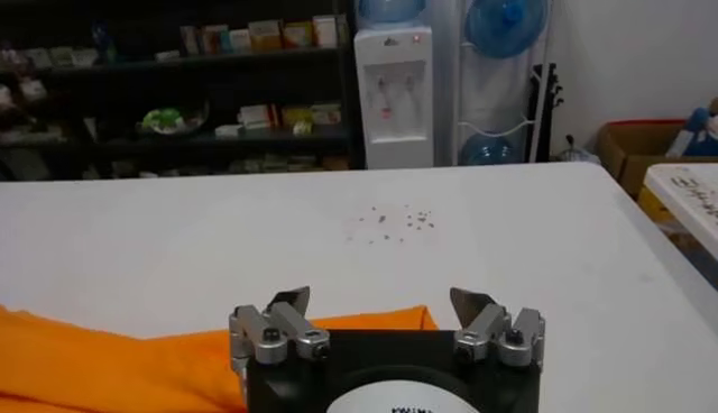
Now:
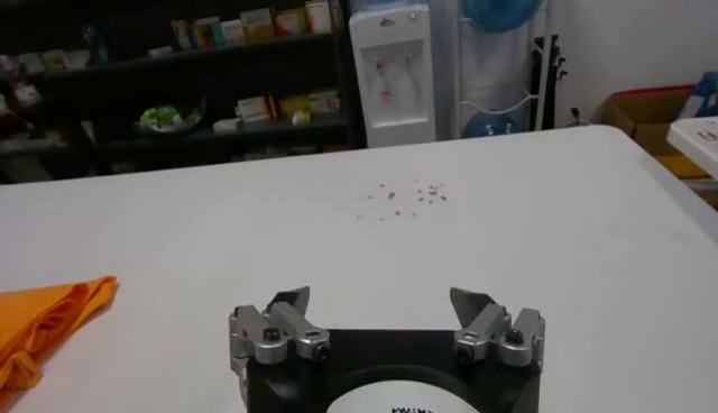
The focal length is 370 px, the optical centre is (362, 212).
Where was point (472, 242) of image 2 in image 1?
[455, 271]
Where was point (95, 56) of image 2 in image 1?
[103, 56]
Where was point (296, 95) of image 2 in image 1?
[299, 106]
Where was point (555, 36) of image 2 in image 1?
[553, 64]
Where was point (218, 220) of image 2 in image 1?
[214, 233]
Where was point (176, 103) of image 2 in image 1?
[180, 107]
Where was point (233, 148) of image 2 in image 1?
[233, 153]
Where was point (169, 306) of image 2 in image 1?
[163, 316]
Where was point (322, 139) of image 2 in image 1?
[321, 150]
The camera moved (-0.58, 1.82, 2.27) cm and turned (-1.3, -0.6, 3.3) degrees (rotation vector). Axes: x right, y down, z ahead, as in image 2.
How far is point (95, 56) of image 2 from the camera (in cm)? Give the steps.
Same point in image 1: (103, 56)
Lens distortion: small
Corrected for the turn = (103, 56) rotated by (1.3, 0.6, -3.3) degrees = (98, 62)
Parallax in y = 62 - 56 = 6 px, too small to triangulate
Depth ~ 171.5 cm
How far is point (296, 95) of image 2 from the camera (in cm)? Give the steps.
Same point in image 1: (299, 106)
Lens distortion: small
Corrected for the turn = (299, 106) rotated by (1.3, 0.6, -3.3) degrees = (296, 101)
Parallax in y = 101 - 95 = 6 px, too small to triangulate
Depth ~ 187.0 cm
